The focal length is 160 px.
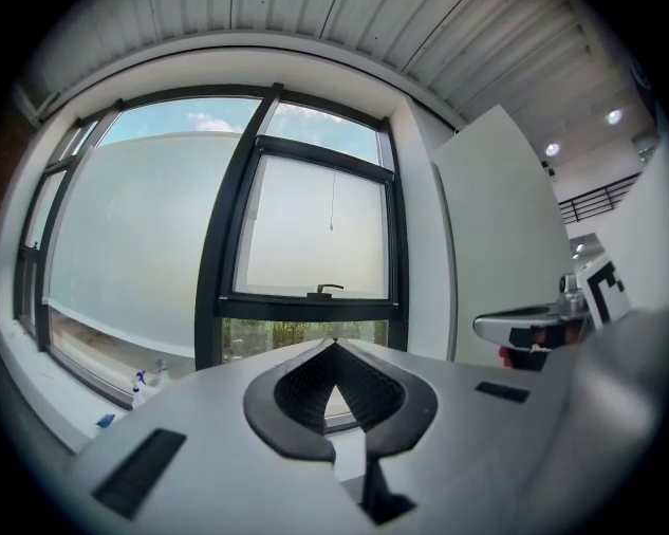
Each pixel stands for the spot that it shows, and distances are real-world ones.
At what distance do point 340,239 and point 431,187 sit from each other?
1.813 feet

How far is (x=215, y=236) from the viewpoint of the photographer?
53.0 centimetres

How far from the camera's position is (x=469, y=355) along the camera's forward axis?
45.3cm

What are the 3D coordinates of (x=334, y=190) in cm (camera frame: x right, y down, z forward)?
(0.1, -44.9, 87.8)

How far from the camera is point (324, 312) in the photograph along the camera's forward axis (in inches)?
27.13

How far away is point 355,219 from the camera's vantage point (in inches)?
35.31

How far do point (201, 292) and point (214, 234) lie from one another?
228 mm

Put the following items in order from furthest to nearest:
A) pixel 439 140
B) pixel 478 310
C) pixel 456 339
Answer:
pixel 439 140, pixel 456 339, pixel 478 310

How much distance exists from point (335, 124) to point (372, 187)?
63.7 centimetres

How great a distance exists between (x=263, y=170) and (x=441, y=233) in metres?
0.952

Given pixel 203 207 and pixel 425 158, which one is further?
pixel 425 158

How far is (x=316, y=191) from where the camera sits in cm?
83.7

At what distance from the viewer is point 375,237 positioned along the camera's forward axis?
36.53 inches

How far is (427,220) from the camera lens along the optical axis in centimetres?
72.6

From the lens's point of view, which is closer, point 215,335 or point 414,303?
point 215,335

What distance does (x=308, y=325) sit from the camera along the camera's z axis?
2.387ft

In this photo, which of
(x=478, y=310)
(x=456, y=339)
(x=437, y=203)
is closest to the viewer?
(x=478, y=310)

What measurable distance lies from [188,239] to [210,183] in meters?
0.299

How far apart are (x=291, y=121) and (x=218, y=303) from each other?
48.36 inches

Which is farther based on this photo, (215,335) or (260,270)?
(260,270)

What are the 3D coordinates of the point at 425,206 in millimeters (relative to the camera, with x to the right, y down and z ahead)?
(477, -318, 742)

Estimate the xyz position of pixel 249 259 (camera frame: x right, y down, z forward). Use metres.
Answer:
(-0.381, -0.035, 0.669)

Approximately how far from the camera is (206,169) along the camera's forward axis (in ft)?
2.002
